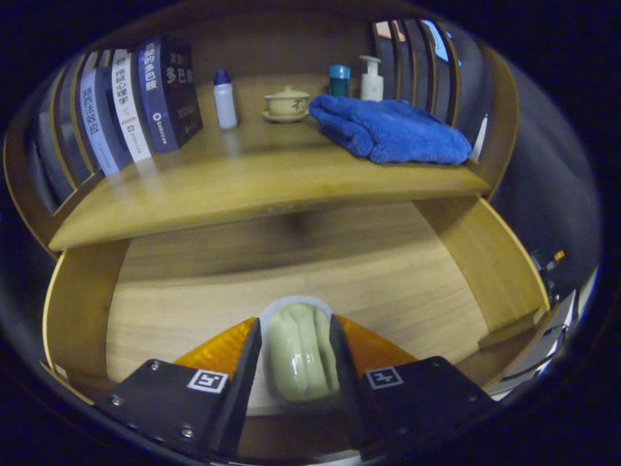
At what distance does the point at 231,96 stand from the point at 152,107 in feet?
0.45

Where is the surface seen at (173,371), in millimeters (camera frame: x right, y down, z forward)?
(-54, 63, 53)

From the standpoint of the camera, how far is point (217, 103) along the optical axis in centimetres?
26.1

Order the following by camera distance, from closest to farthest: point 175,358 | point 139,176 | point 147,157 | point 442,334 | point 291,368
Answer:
point 291,368 → point 175,358 → point 442,334 → point 139,176 → point 147,157

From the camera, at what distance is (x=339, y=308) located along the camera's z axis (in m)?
0.20

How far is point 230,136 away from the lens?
27.4 cm

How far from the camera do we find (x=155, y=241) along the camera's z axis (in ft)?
0.86

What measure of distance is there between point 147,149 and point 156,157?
2.6cm

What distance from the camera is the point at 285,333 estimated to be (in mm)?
133

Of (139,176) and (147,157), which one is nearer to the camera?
(139,176)

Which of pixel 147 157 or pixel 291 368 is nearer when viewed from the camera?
pixel 291 368

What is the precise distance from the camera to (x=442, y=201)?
0.27 meters

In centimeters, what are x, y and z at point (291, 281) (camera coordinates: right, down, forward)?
(-2.1, 6.3, 23.1)

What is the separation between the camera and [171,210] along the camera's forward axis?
0.14m

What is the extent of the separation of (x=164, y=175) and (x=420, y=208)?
14.74 inches

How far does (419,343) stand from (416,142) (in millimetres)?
231

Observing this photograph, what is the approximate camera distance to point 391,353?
0.08m

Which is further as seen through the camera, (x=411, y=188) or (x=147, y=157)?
(x=147, y=157)

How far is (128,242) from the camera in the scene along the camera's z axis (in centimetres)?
24.6

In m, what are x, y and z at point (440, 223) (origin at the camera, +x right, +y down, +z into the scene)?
(0.200, -0.019, 0.282)

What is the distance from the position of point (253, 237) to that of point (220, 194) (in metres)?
0.14

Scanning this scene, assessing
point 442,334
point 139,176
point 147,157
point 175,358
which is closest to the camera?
point 175,358

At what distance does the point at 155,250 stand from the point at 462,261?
0.44 meters
